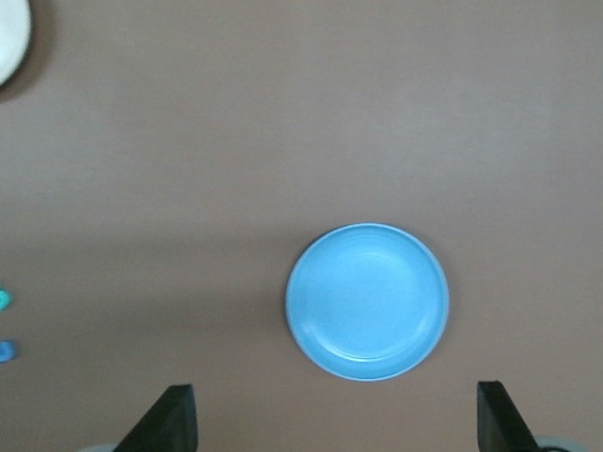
**Question:** More than 40 cm wide: is that true of the blue plate? (yes/no)
**Answer:** no

**Question:** From where this photo was taken, how far away is the blue plate?
**Answer:** 60.3 cm

